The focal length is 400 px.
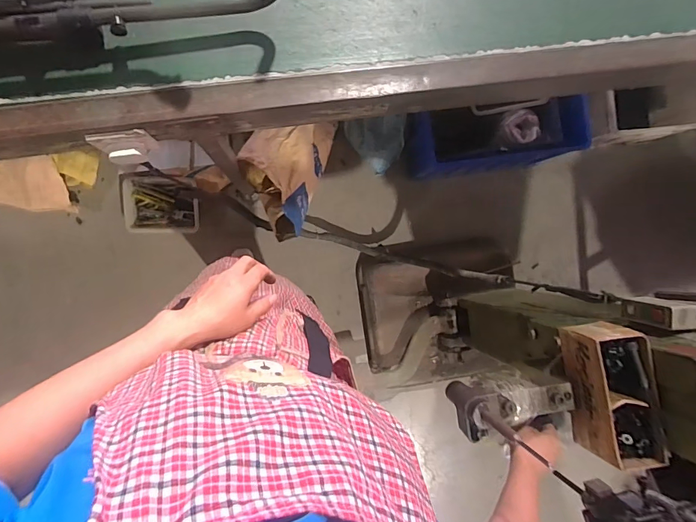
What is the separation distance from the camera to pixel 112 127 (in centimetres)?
57.2

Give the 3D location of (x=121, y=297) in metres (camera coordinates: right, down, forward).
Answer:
(-0.772, 0.126, 1.318)

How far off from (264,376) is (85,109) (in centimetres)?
50.2

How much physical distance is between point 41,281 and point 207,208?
605 millimetres

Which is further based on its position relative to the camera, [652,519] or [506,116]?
[506,116]

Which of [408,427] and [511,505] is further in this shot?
[408,427]

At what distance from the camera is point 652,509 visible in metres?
0.35

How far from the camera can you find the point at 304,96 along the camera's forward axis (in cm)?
60.5

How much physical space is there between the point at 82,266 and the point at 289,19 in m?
1.13

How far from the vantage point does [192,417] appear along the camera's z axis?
0.24 m

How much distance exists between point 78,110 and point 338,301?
99.8 cm

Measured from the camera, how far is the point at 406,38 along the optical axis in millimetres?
632

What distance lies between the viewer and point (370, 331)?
139.3 centimetres

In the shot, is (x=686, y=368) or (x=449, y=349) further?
(x=449, y=349)

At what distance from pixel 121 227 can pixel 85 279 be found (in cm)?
21.3

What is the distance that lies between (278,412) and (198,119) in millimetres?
481

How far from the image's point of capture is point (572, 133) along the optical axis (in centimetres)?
127.2

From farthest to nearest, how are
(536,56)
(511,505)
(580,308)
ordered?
(580,308) > (536,56) > (511,505)

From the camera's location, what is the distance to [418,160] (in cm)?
135.4

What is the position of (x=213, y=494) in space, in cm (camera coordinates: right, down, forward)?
(-6.8, 11.7, 19.8)

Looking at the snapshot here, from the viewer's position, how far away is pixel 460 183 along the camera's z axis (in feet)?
4.53

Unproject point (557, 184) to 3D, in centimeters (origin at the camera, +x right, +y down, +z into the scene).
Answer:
(77.7, -28.4, 155.2)

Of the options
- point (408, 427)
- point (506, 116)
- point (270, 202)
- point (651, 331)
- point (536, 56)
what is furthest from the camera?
point (408, 427)
